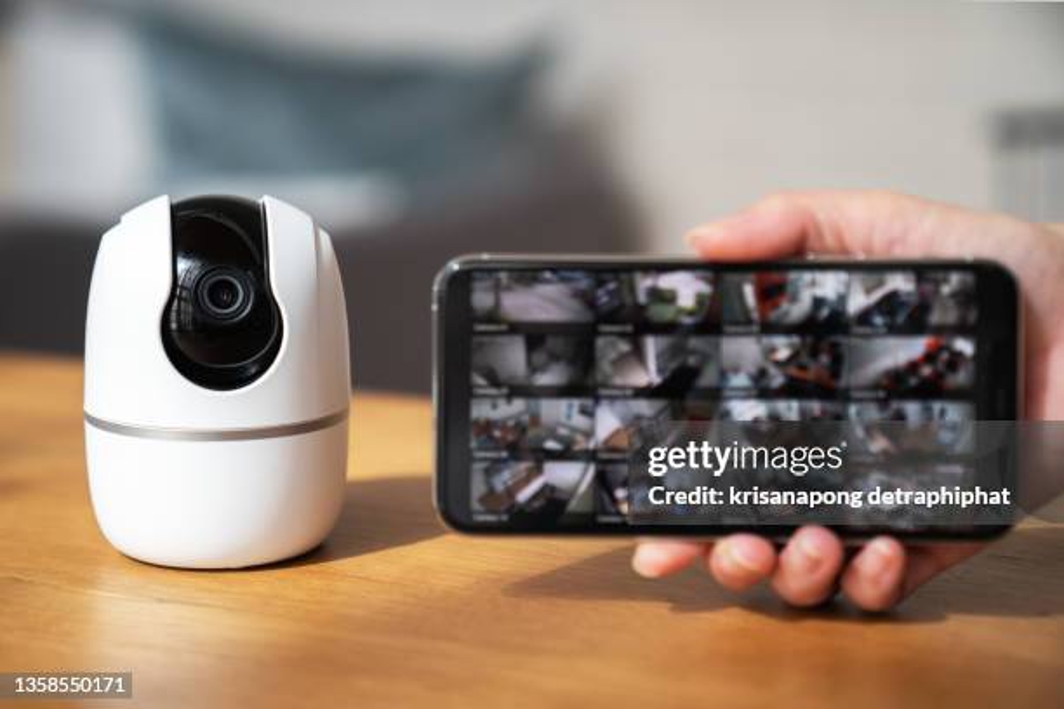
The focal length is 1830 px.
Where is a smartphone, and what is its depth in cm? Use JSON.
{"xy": [699, 364], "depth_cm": 50.4}
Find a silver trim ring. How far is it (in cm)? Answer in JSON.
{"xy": [214, 433], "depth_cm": 52.8}
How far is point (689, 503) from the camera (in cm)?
51.4
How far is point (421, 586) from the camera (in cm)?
53.9
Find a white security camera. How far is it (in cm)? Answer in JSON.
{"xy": [214, 384], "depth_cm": 53.0}
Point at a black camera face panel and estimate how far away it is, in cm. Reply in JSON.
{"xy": [219, 294], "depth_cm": 53.1}
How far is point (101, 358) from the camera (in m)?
0.536
